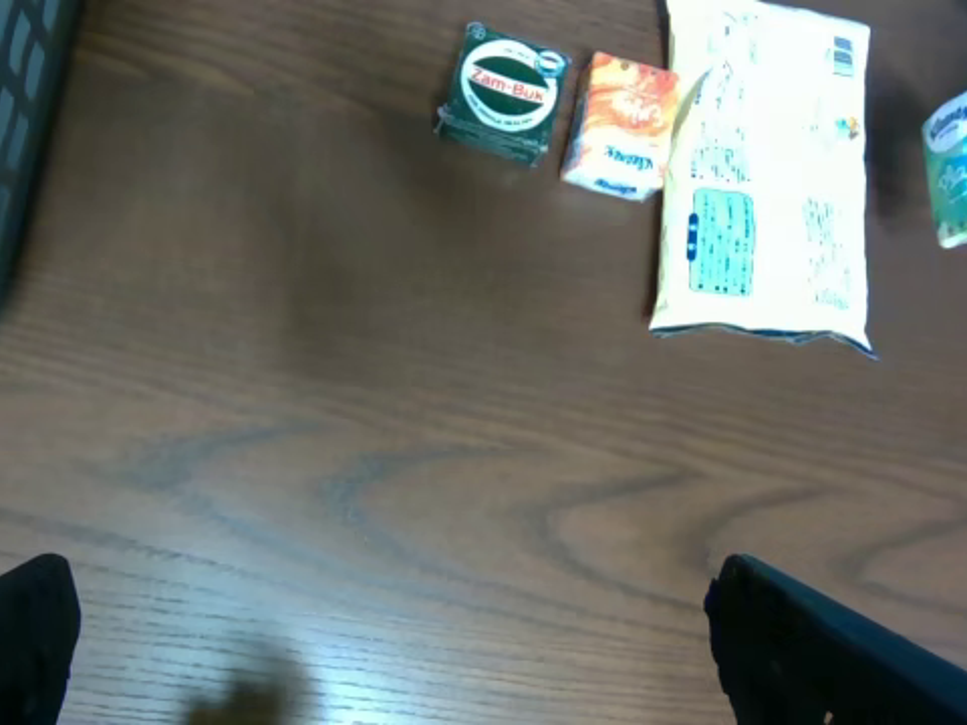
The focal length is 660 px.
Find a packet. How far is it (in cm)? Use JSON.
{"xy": [766, 174], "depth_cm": 36.4}
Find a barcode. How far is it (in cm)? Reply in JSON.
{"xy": [841, 53], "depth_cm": 37.7}
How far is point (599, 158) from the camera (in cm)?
36.0
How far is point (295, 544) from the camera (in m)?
0.34
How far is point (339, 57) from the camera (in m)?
0.38
